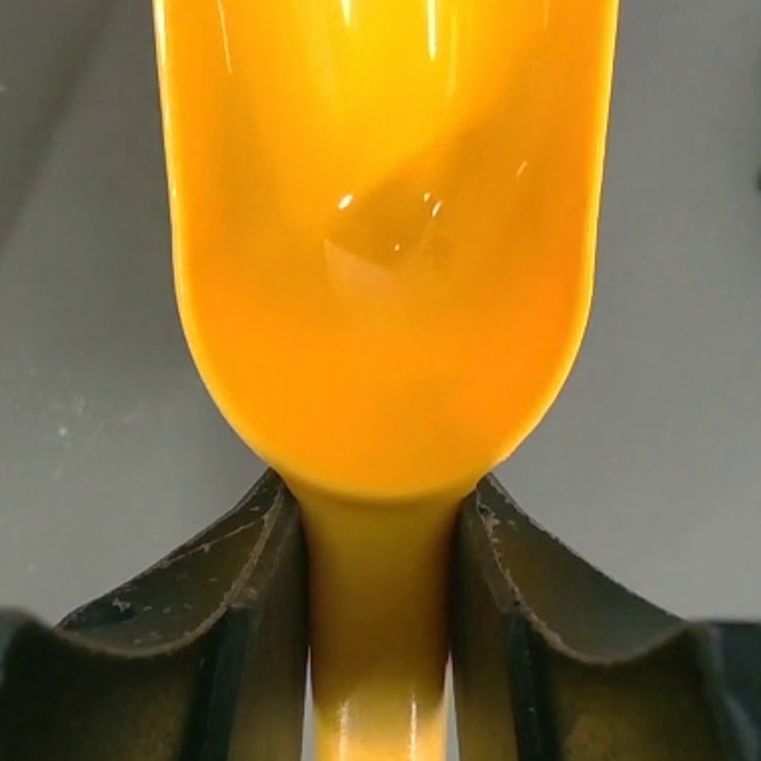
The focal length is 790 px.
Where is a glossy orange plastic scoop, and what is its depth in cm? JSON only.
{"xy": [389, 39], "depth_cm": 10.8}
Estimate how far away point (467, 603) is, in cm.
10.7
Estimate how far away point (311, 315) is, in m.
0.113
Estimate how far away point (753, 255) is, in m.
0.212
